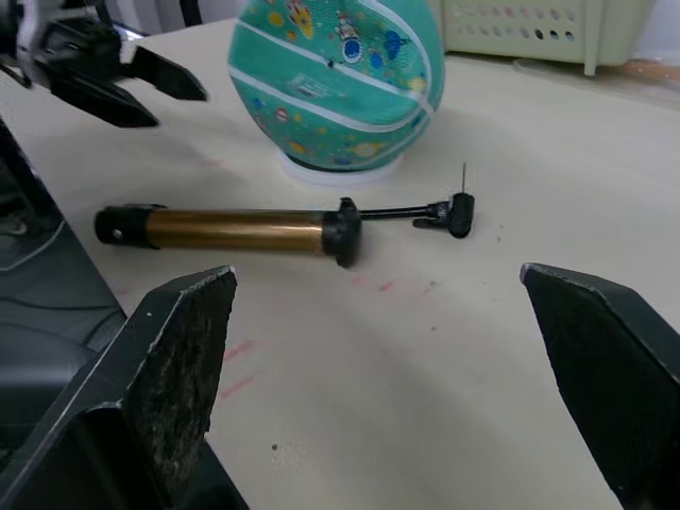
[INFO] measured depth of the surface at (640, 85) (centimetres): 49
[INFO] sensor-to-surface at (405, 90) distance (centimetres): 28
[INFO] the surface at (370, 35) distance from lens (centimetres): 29
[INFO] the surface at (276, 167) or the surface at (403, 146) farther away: surface at (276, 167)
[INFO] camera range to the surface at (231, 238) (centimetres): 29
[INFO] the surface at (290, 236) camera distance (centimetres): 28
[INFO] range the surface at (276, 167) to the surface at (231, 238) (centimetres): 12
